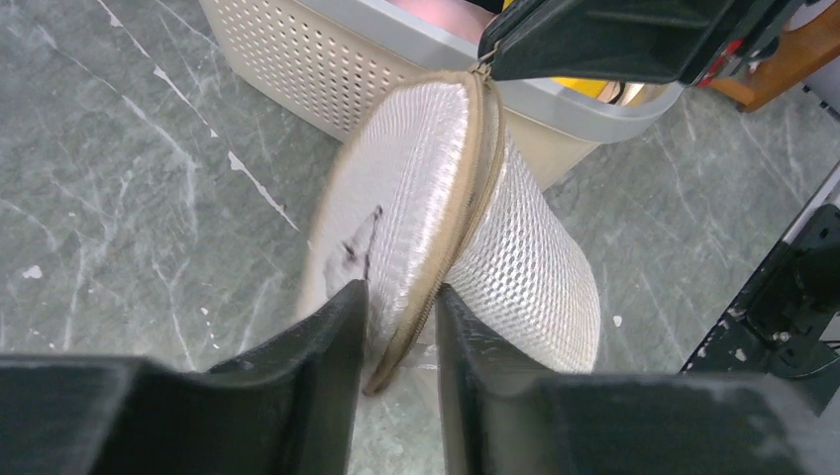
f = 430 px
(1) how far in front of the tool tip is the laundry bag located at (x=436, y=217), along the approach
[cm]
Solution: ~1.1 centimeters
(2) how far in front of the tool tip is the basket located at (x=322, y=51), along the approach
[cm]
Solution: ~20.4 centimeters
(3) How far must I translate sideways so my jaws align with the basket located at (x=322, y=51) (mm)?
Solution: left: 62 millimeters
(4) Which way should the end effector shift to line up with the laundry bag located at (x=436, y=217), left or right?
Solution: right
